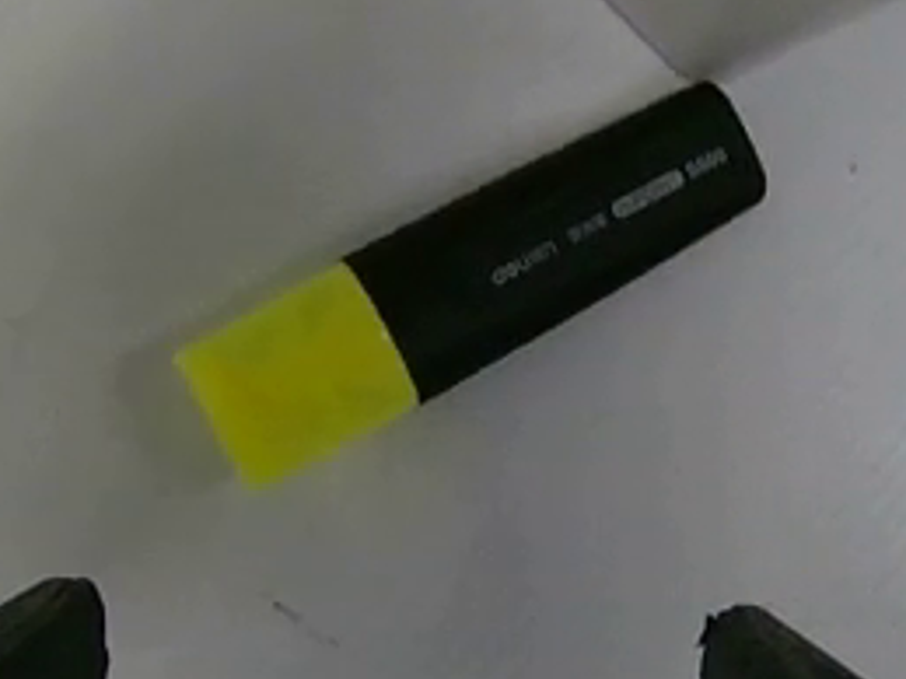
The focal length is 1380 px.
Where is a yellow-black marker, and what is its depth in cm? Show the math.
Pixel: (446, 295)
Endpoints: (211, 426), (744, 132)
Size in the image = sqrt((744 - 211)^2 + (426 - 132)^2) = 609 px
Physical size: about 10.3 cm
Distance from the camera = focal length * physical size / size in the image = 1380 * 10.3 / 609 = 23.3 cm
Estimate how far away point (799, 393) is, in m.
0.253
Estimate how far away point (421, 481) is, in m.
0.240
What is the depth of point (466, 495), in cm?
24.2
